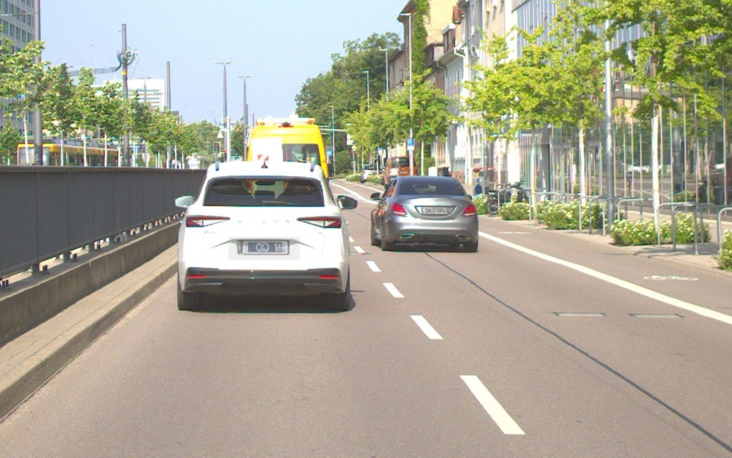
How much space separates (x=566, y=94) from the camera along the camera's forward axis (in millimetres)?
49129

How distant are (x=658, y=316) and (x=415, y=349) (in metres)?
5.43

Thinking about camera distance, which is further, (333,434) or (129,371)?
(129,371)

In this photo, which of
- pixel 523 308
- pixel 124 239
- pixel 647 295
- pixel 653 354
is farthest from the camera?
pixel 124 239

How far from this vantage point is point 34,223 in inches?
664

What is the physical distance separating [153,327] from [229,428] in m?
7.15

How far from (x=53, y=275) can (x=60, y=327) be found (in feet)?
4.75

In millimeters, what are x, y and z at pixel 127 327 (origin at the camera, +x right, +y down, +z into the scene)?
(-2236, 920, 18229)

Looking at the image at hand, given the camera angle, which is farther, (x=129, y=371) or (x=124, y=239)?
(x=124, y=239)

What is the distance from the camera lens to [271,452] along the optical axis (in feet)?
34.6

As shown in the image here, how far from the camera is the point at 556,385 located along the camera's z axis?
13.9 m

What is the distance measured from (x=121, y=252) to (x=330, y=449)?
1286 cm

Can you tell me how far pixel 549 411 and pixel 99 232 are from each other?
1038cm

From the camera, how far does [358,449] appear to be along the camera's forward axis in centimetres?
1068

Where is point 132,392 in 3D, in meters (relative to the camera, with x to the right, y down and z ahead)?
(-1.59, 1.10, 13.21)

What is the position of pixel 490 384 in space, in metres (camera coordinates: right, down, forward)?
(0.88, 1.10, 13.84)

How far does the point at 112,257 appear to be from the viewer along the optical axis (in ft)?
71.3

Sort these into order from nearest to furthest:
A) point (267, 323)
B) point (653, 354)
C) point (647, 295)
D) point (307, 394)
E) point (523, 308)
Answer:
point (307, 394)
point (653, 354)
point (267, 323)
point (523, 308)
point (647, 295)

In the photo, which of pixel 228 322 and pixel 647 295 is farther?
pixel 647 295

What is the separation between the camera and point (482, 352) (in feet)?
53.6

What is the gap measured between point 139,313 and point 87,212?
1.60 m

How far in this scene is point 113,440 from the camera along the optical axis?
1087 centimetres

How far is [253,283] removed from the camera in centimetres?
1947
